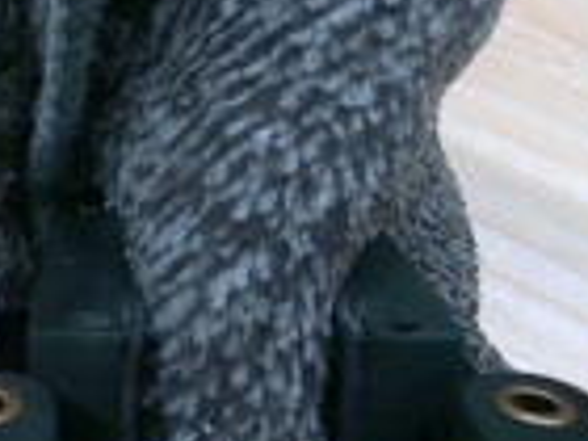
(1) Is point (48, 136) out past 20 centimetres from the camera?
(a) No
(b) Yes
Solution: (a) No
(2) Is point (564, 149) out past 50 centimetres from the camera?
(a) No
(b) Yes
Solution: (a) No
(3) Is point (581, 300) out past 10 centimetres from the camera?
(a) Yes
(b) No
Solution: (a) Yes
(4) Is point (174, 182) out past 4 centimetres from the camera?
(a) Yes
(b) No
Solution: (a) Yes
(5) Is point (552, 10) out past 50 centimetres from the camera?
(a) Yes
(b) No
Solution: (b) No
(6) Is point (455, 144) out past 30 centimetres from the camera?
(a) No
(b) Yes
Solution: (a) No
